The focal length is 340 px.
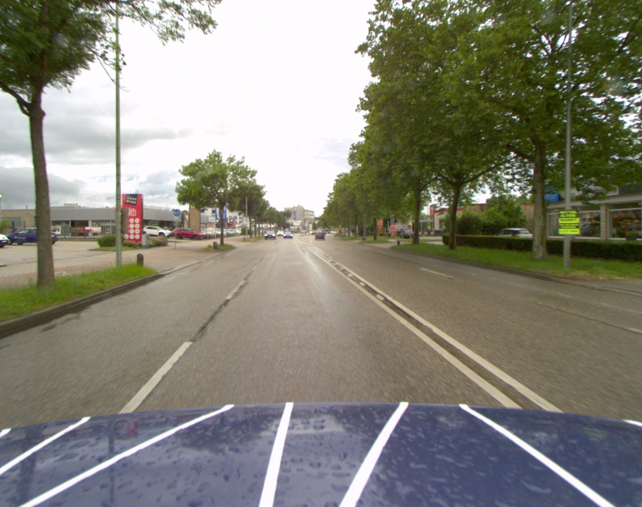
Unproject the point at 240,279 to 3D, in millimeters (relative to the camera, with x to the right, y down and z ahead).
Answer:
(-2905, 886, 11881)

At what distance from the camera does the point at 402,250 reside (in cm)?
2853

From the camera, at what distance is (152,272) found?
1205 centimetres

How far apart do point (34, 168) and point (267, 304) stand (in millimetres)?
6048

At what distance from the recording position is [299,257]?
2050 centimetres

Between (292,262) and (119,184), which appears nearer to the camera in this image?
(119,184)

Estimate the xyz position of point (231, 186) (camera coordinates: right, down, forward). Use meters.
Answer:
(-6.93, -5.17, 25.21)

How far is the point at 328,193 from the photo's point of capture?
63.4 meters

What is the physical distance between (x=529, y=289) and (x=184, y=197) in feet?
76.3

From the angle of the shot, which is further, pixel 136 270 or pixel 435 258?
pixel 435 258

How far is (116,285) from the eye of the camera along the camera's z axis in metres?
9.52

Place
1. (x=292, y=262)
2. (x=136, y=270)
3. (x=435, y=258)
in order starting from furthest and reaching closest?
(x=435, y=258), (x=292, y=262), (x=136, y=270)

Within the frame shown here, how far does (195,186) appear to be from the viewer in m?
25.3

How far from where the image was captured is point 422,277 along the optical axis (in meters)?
12.7

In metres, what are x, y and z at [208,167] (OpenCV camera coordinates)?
(-10.19, -7.79, 29.25)

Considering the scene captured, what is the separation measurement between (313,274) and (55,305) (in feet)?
26.9

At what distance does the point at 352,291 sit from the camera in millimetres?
9383

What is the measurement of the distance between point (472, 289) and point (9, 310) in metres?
11.2

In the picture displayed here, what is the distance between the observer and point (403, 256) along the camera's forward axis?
23228 millimetres

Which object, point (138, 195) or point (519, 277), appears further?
point (138, 195)

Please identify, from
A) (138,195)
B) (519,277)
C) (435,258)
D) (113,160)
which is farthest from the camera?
(138,195)

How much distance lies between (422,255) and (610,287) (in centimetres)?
1288

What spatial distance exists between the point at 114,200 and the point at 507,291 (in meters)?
12.5
